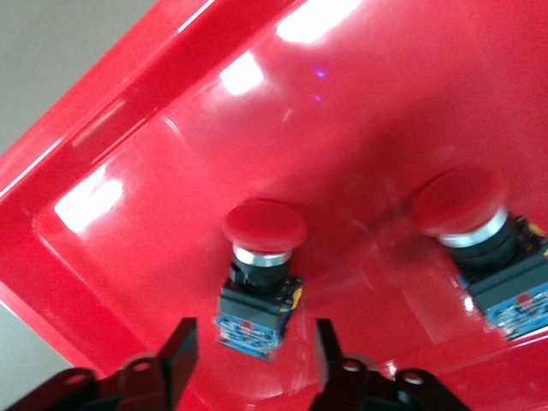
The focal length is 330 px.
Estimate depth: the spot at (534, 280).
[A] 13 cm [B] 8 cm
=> A
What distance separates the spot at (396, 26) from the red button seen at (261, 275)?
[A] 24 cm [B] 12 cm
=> B
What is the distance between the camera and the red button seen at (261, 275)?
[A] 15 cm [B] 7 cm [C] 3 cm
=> A
